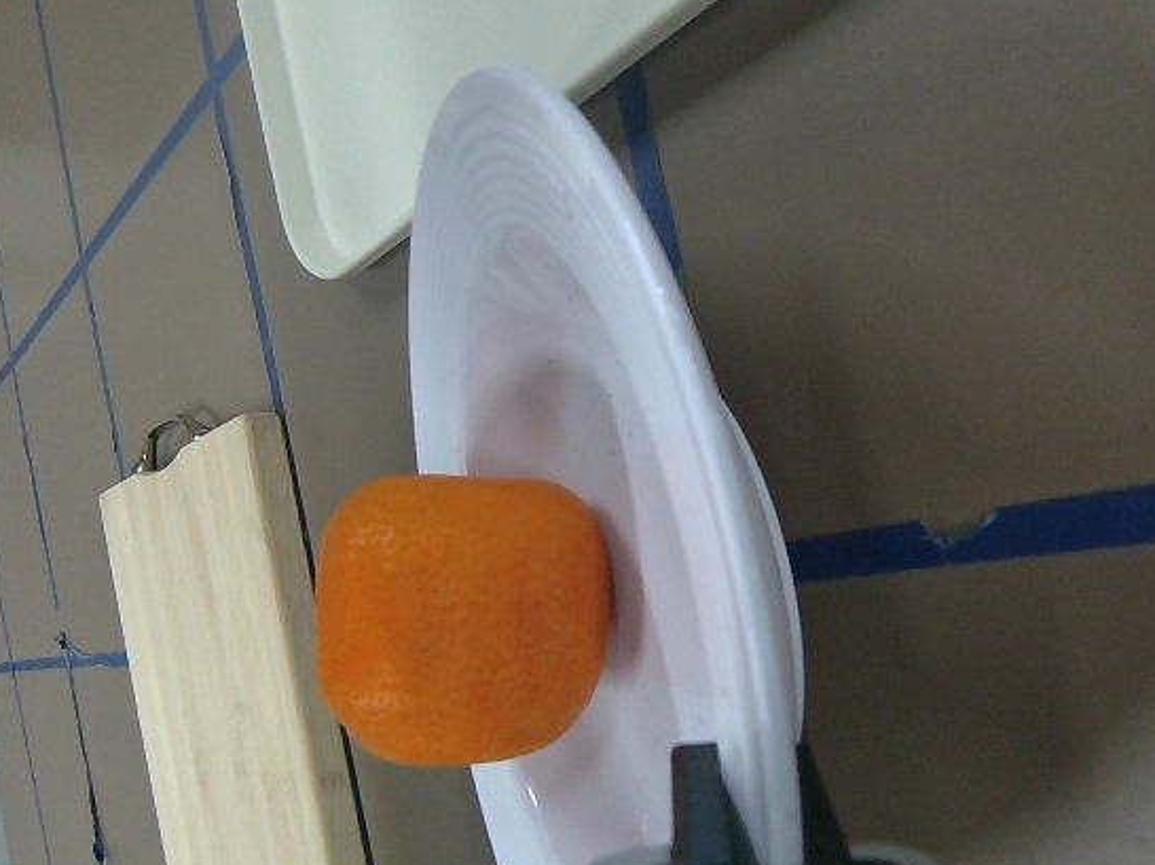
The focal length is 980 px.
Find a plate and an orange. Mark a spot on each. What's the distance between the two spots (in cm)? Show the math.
Plate: pixel (561, 366), depth ≈ 22.2 cm
Orange: pixel (462, 584), depth ≈ 20.8 cm
Gap across the image ≈ 5.1 cm
Depth gap = 22.2 - 20.8 = 1.4 cm
Straight-line distance = √(gap across the image² + depth gap²) = √(5.1² + 1.4²) = 5.3 cm
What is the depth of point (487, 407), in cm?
25.1
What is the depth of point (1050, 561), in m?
0.176
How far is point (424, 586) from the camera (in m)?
0.205
